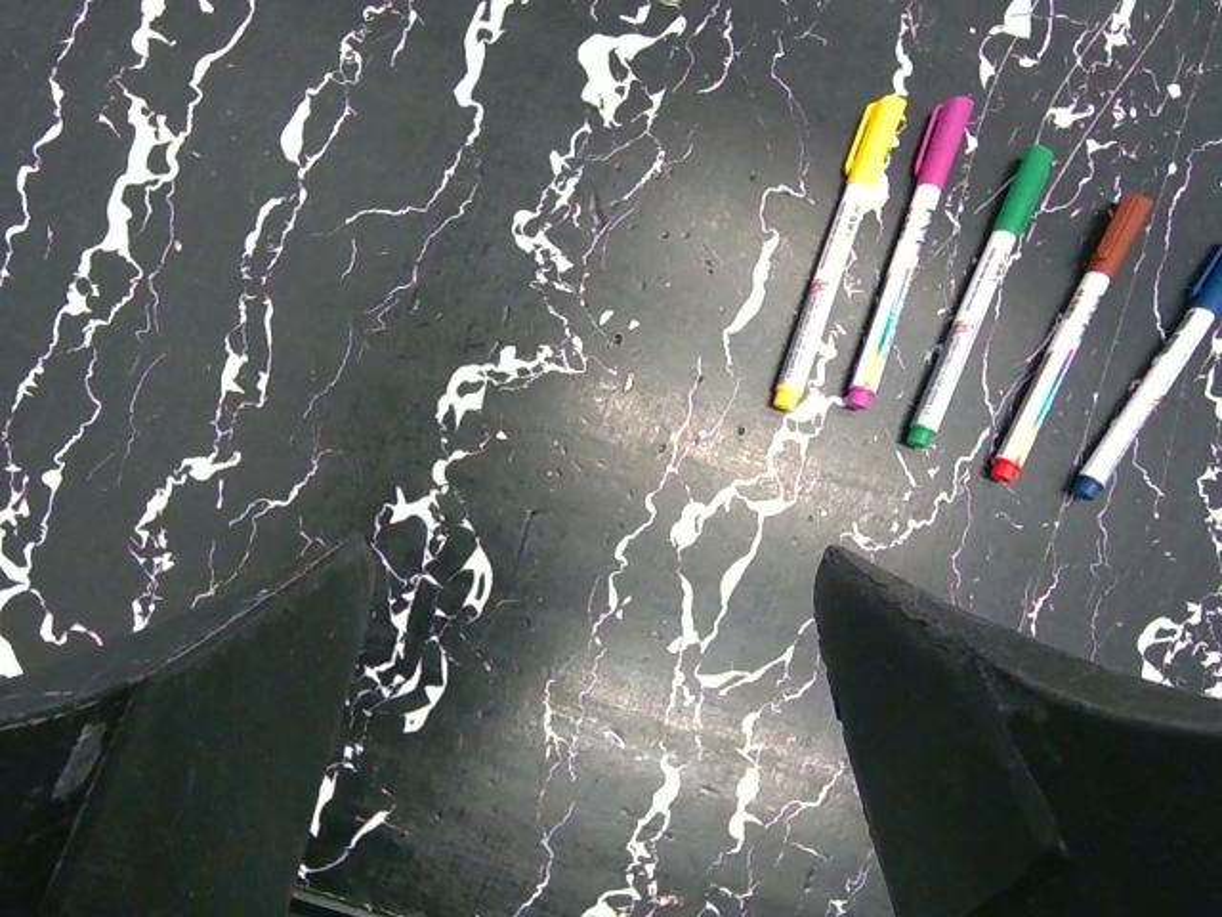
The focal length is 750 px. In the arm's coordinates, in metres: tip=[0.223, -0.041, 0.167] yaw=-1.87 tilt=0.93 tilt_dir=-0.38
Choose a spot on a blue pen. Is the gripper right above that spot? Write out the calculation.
Blue pen: pixel (1194, 329)
Where the gripper would land: (555, 530)
Offset right in the picture ≈ 0.279 m
Offset up in the picture ≈ 0.087 m
Picture right, in the arm's axes = (cos(yaw), sin(yaw)) = (cos(-1.87), sin(-1.87)) = (-0.295, -0.956)
Picture up, in the arm's axes = (-sin(yaw), cos(yaw)) = (0.956, -0.295)
Move = offset right · picture right + offset up · picture up = 0.279 · (-0.295, -0.956) + 0.087 · (0.956, -0.295) = (0.001, -0.292) m
New position = tip + move = (0.223, -0.041) + (0.001, -0.292) = (0.224, -0.333) m
Length of the move = √(0.001² + (-0.292)²) = 0.292 m
Lined up (within 0.02 m)? 0.292 ≥ 0.02, so no
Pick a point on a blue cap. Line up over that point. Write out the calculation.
Blue cap: pixel (1089, 488)
Where the gripper would land: (555, 530)
Offset right in the picture ≈ 0.226 m
Offset up in the picture ≈ 0.017 m
Picture right, in the arm's axes = (cos(yaw), sin(yaw)) = (cos(-1.87), sin(-1.87)) = (-0.295, -0.956)
Picture up, in the arm's axes = (-sin(yaw), cos(yaw)) = (0.956, -0.295)
Move = offset right · picture right + offset up · picture up = 0.226 · (-0.295, -0.956) + 0.017 · (0.956, -0.295) = (-0.050, -0.221) m
New position = tip + move = (0.223, -0.041) + (-0.050, -0.221) = (0.173, -0.262) m
Length of the move = √((-0.050)² + (-0.221)²) = 0.227 m
Lined up before the move (within 0.02 m)? 0.227 ≥ 0.02, so no
